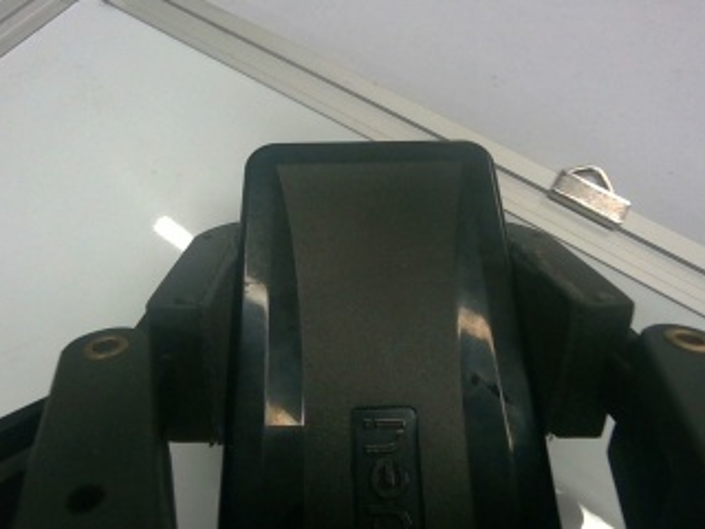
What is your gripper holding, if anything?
a black whiteboard eraser
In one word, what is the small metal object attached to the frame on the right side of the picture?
clip
Order the spot at x=675, y=316 and the spot at x=428, y=36 by distance to the camera: which is closest?
The spot at x=675, y=316.
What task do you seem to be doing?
wiping a whiteboard
